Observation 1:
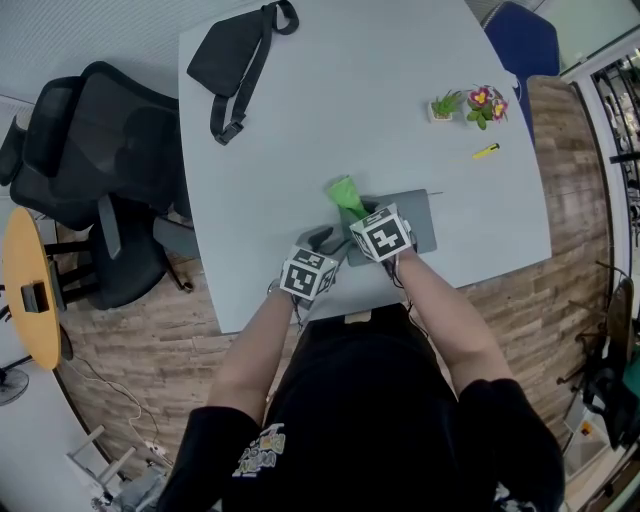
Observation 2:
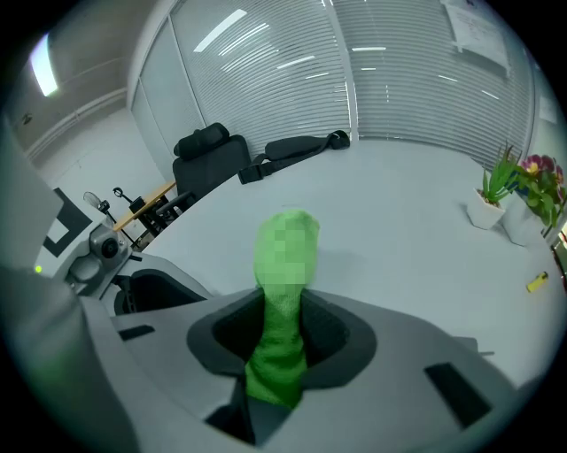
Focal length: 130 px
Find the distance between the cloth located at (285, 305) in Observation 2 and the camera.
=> about 95 millimeters
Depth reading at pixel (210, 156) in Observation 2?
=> about 793 millimeters
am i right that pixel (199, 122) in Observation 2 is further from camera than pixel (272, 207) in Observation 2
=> yep
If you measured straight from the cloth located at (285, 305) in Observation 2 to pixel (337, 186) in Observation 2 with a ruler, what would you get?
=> about 242 millimeters
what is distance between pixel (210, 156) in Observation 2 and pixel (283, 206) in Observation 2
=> about 853 millimeters
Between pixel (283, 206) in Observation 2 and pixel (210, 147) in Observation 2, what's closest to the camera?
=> pixel (283, 206) in Observation 2
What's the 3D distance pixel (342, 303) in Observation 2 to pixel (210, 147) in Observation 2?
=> about 1054 millimeters
